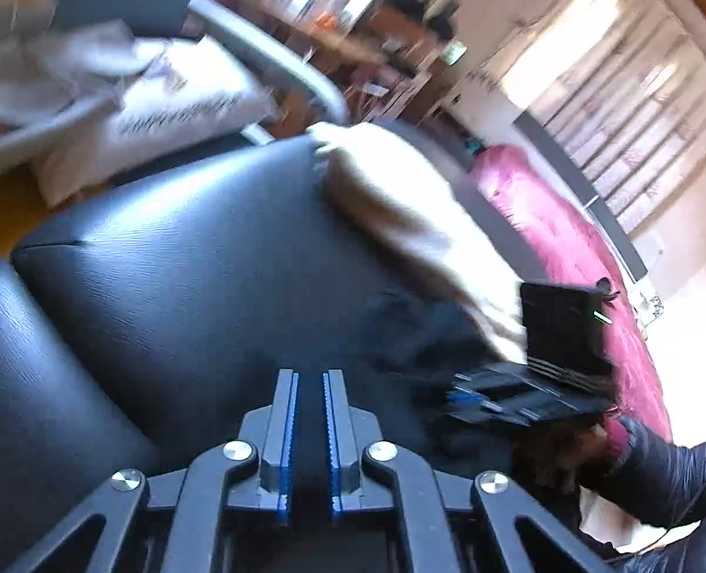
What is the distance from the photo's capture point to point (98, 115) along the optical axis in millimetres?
336

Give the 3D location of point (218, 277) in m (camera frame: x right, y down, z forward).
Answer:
(-0.089, -0.006, 0.230)

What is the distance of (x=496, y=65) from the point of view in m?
2.464

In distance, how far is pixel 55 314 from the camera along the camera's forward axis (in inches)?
5.77

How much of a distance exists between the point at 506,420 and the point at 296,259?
198mm

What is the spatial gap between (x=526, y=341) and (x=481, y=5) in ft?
10.435

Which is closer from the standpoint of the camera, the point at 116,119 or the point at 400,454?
the point at 400,454

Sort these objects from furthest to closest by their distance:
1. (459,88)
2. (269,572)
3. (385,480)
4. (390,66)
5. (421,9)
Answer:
(459,88) > (421,9) > (390,66) > (269,572) > (385,480)

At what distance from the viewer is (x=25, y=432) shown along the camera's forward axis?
0.104 metres

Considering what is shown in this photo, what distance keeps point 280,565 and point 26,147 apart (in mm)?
467

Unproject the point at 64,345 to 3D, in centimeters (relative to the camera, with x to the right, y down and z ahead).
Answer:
(-14.8, 3.2, 14.1)

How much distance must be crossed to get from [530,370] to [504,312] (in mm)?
170

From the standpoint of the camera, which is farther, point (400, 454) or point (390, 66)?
point (390, 66)

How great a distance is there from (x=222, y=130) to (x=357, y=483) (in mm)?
693

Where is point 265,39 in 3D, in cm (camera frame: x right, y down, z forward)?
(-18.6, -57.7, 67.9)

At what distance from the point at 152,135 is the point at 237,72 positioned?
11.61 inches

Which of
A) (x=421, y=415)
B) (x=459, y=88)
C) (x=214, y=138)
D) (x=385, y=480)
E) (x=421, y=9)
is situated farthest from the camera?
(x=459, y=88)

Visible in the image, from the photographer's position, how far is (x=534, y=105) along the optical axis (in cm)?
256.3

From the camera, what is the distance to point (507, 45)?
234.9cm

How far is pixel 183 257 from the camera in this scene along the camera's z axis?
8.66 inches

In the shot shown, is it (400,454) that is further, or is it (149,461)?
(149,461)

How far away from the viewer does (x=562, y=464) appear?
25.4cm

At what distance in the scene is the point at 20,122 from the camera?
0.248 meters
